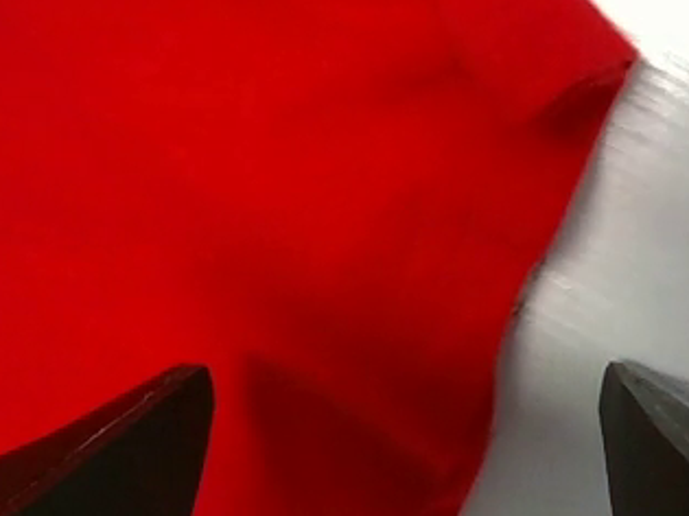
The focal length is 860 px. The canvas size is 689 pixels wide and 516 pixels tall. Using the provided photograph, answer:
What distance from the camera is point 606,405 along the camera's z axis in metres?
0.143

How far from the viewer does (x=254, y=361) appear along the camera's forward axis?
0.166 meters

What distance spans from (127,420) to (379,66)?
0.071 metres

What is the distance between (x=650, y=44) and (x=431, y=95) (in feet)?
0.122

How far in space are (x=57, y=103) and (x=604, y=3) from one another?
0.334 feet

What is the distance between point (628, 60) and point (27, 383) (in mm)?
136

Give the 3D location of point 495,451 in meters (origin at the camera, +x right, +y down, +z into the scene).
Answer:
(0.029, 0.037, 0.159)

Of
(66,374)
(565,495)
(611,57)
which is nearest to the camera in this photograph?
(611,57)

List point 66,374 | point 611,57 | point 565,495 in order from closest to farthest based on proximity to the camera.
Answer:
1. point 611,57
2. point 565,495
3. point 66,374

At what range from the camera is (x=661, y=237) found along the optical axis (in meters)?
0.141

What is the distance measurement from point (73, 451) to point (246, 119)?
72 mm

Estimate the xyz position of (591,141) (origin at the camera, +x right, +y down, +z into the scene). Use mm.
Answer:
(41, -19, 140)

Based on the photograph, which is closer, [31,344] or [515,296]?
[515,296]

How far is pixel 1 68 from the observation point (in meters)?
0.172

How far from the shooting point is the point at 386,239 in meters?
0.153

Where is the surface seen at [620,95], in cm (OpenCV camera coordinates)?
(4.6, -2.7, 13.9)

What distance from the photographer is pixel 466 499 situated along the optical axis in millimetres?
162

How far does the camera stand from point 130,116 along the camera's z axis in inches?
6.46

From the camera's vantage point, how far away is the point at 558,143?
141mm

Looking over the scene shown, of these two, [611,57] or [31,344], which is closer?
[611,57]

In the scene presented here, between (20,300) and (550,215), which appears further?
(20,300)

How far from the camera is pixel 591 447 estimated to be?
0.152 metres
